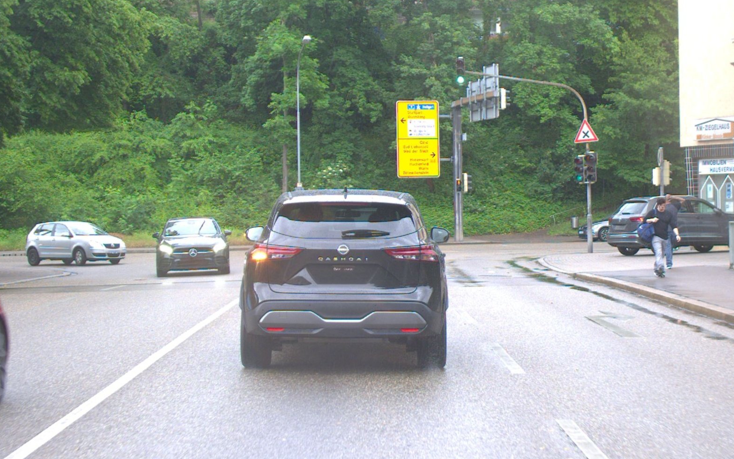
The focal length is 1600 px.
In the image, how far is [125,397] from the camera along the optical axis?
1229 centimetres

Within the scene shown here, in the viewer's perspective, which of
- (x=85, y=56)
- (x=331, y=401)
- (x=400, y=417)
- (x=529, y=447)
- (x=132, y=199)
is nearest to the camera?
(x=529, y=447)

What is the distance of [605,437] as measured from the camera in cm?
1018

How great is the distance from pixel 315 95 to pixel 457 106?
680 cm

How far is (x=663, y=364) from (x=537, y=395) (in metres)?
2.78

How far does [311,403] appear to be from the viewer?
11842 mm

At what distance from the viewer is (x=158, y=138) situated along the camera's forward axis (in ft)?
260

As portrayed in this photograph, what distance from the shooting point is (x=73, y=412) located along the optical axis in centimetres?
1133

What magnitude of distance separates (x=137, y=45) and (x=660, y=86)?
134 feet

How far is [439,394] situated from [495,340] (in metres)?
4.76

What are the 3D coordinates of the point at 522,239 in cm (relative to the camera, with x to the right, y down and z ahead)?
(720, 44, 7412)

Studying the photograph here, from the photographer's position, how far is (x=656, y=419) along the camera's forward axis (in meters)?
11.1

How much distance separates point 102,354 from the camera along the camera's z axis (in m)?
15.9

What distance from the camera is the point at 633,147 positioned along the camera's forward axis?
79.1 metres

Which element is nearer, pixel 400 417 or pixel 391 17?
pixel 400 417

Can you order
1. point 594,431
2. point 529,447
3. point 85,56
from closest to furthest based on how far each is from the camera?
point 529,447 → point 594,431 → point 85,56

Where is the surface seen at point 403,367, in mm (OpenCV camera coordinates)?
(324, 1220, 14283)

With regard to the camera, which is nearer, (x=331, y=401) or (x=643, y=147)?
(x=331, y=401)

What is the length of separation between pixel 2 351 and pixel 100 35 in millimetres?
30944

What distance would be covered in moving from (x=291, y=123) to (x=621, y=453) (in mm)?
68186

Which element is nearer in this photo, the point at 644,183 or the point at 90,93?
the point at 90,93

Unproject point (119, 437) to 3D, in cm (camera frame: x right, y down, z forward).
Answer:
(-156, 130, 1017)

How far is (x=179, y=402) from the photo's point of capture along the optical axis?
12039 mm
